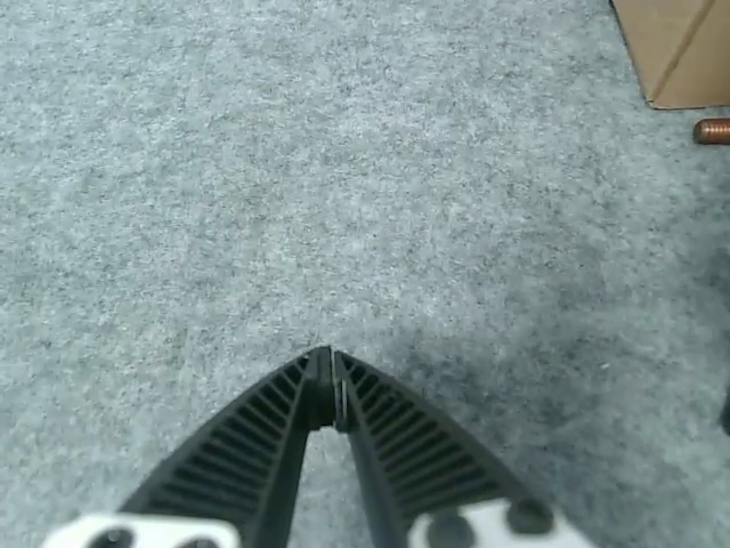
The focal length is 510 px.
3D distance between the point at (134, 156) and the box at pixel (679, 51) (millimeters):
218
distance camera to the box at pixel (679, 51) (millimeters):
190
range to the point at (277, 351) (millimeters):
177
